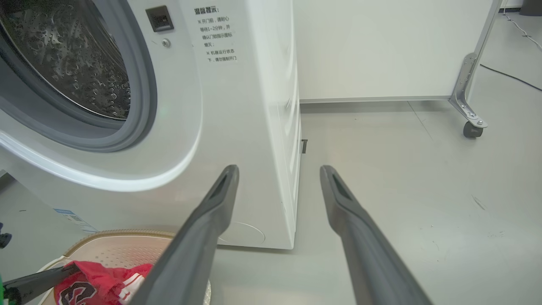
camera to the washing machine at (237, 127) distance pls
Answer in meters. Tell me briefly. I'd say 0.238 m.
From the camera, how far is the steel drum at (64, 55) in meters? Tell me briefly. 0.439 m.
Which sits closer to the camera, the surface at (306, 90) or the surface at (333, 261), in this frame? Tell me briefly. It's the surface at (333, 261).
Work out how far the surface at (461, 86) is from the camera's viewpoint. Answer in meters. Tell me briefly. Depth: 0.696 m.
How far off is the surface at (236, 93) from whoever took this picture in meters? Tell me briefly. 0.210 m from the camera.
